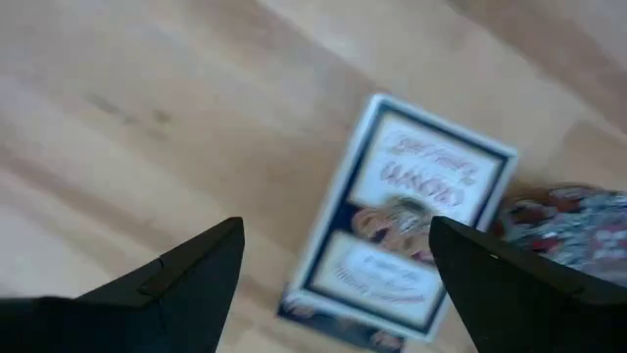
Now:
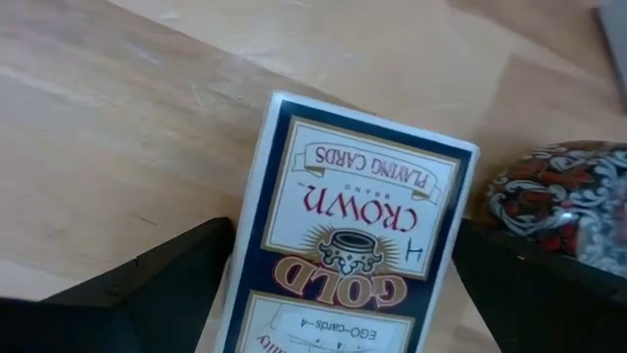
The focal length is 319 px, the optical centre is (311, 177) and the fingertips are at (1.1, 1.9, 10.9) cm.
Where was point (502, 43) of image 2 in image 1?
[572, 110]
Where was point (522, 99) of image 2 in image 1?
[580, 155]
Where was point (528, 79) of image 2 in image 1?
[589, 141]
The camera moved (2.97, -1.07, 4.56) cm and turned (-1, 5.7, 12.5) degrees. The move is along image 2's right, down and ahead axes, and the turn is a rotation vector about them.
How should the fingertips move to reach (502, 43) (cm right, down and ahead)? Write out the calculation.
Match in image 1: (572, 110)
Lens distortion: small
Without the rotation = (572, 110) rotated by (1, -5.7, -12.5) degrees = (505, 61)
Disparity in y = 61 - 43 = 18 px
Pixels from centre = 61 - 177 = -116 px
Depth = (focal length × move down - pixels from centre × move ahead) / disparity = (319 × (-1.07) - (-116) × 4.56) / 18 = (-341.33 - (-528.96)) / 18 = 187.63 / 18 = 10.4 cm
Right of the camera = (x - centre x) × depth / focal length = (502 - 311) × 10.4 / 319 = 6.2 cm
Down from the camera = (y - centre y) × depth / focal length = (43 - 177) × 10.4 / 319 = -4.4 cm
From the fingertips = (right, down, depth) - fingertips = (6.2, -4.4, 10.4) - (1.1, 1.9, 10.9) = (5.1, -6.3, -0.5) cm
Between the fingers? no
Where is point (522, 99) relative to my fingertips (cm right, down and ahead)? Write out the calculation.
Match in image 1: (580, 155)
Lens distortion: small
Without the rotation = (580, 155) rotated by (1, -5.7, -12.5) degrees = (520, 101)
Disparity in x = 520 - 522 = -2 px, too small to triangulate
Estimated depth ≈ 11.6 cm
Right of the camera = (x - centre x) × depth / focal length = (522 - 311) × 11.6 / 319 = 7.7 cm
Down from the camera = (y - centre y) × depth / focal length = (99 - 177) × 11.6 / 319 = -2.8 cm
From the fingertips = (right, down, depth) - fingertips = (7.7, -2.8, 11.6) - (1.1, 1.9, 10.9) = (6.6, -4.7, 0.7) cm
Between the fingers? no
